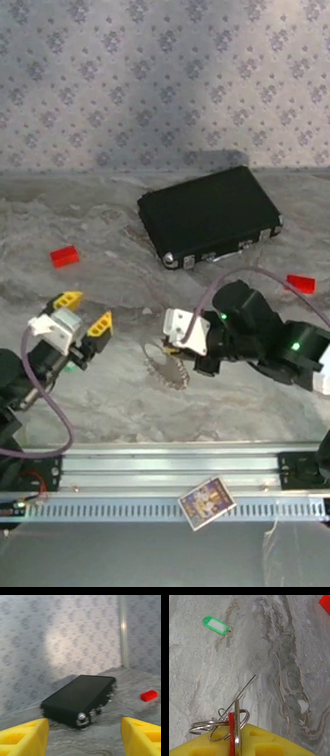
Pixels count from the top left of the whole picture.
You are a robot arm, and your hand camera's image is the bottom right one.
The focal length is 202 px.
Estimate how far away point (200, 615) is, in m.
0.354
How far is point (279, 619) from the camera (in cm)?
39.3
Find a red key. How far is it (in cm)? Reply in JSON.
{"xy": [232, 736], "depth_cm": 7.6}
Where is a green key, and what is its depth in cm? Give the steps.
Position in the image: (216, 625)
Opposite edges: (203, 619), (229, 632)
Apparent size = √((229 - 203)² + (632 - 619)²) = 29 px
Physical size ≈ 5.2 cm
Depth = focal length × physical size / apparent size = 202 × 5.2 / 29 = 36.2 cm
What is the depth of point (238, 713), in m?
0.081
